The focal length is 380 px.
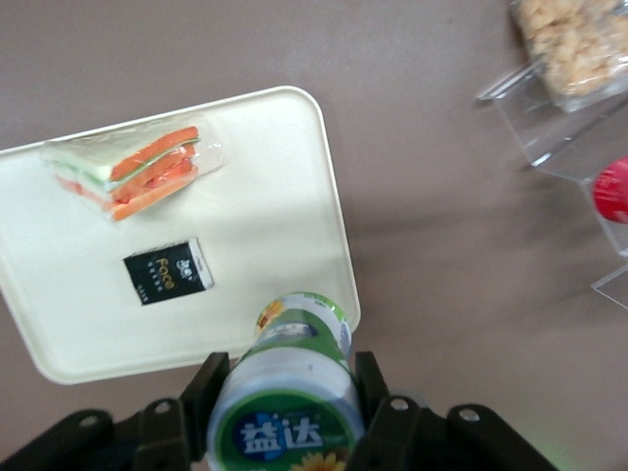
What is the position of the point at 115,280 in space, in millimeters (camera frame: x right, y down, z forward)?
(-222, 48, 410)

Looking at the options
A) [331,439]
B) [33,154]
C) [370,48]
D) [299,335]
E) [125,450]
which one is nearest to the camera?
[125,450]

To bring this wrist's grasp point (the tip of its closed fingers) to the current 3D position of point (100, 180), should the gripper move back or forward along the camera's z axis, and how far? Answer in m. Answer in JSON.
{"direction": "forward", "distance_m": 0.125}

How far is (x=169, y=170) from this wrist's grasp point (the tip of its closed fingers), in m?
0.24

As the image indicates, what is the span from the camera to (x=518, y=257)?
0.39 metres

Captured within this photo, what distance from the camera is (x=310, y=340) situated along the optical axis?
0.15 metres

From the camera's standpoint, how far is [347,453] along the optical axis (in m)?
0.12

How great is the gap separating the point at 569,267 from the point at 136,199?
42.5 centimetres

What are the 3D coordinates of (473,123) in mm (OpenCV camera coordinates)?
(147, -107, 357)

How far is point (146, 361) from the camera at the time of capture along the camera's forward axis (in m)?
0.44

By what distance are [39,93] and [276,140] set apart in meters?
0.23

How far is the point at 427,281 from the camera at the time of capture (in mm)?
402

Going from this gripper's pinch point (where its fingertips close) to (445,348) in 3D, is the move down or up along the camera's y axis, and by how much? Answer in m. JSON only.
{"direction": "down", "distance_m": 0.073}

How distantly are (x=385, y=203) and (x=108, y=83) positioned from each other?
0.959 ft

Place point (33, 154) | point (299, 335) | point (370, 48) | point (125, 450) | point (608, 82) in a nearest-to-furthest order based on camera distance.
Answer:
point (125, 450) → point (299, 335) → point (608, 82) → point (370, 48) → point (33, 154)

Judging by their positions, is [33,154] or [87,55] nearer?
[87,55]

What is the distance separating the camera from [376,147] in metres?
0.37

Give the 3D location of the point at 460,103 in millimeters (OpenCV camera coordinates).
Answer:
(134, -125, 353)

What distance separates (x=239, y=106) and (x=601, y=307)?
1.418ft

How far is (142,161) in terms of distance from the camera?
1.002ft

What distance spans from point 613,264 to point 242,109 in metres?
0.41

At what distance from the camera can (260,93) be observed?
35.1 cm

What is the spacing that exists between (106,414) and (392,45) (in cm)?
35.1

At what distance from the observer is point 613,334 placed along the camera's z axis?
16.23 inches

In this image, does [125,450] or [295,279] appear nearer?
[125,450]

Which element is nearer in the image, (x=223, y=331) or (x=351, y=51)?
(x=351, y=51)

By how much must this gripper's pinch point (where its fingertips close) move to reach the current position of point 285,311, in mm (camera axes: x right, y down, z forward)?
(-6, -17, 28)
